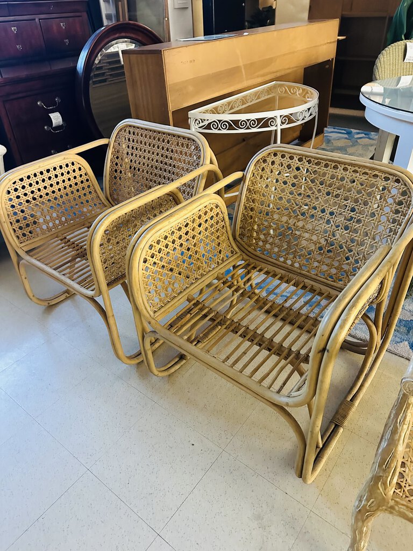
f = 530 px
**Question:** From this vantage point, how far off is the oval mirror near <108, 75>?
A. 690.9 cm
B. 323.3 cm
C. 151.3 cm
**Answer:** B

